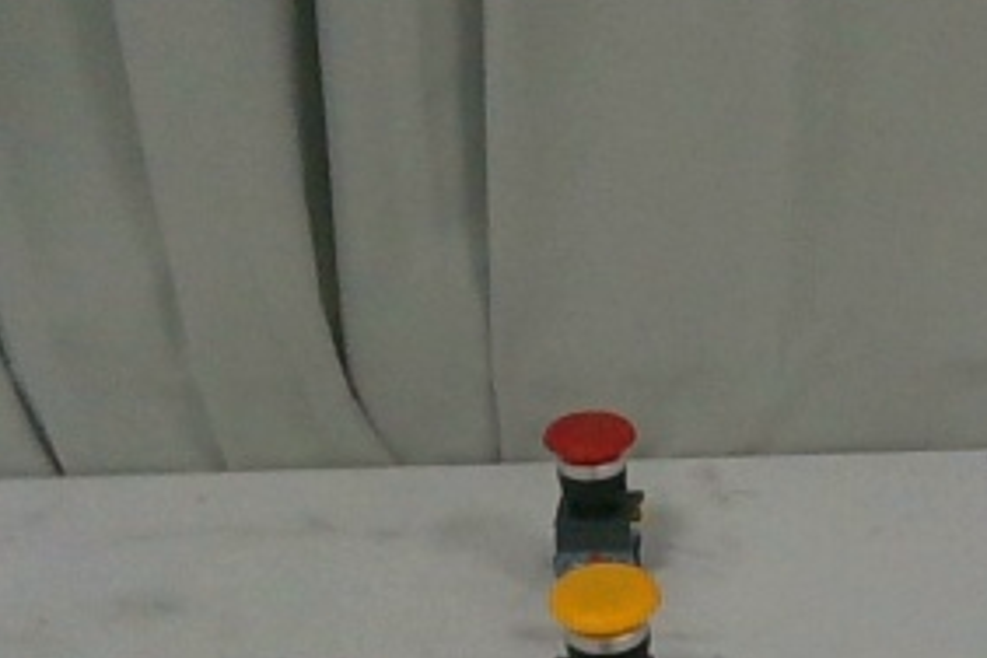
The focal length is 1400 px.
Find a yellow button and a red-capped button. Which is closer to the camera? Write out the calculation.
Yellow button: at (603, 596), depth ≈ 47.6 cm
Red-capped button: at (593, 435), depth ≈ 58.1 cm
Comparison: 47.6 < 58.1
Closer to the camera: yellow button
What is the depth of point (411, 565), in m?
0.639
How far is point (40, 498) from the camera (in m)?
0.708
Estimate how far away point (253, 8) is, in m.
0.573
